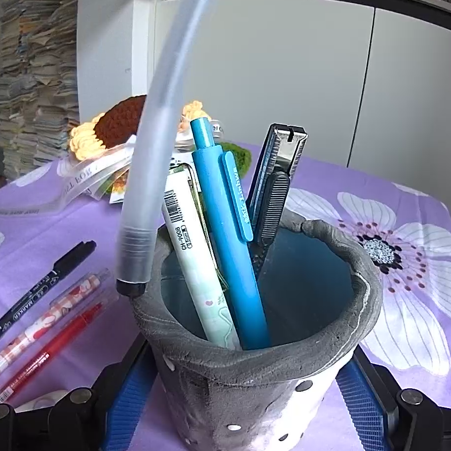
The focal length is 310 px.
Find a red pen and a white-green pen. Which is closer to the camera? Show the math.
Red pen: at (35, 368), depth ≈ 13.8 cm
White-green pen: at (194, 258), depth ≈ 8.9 cm
Comparison: 8.9 < 13.8
Closer to the camera: white-green pen
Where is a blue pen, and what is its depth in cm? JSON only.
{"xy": [228, 234], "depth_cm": 9.4}
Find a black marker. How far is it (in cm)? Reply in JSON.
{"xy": [35, 293], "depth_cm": 18.2}
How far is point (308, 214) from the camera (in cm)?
30.8
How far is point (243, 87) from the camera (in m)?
0.61
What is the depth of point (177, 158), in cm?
31.6
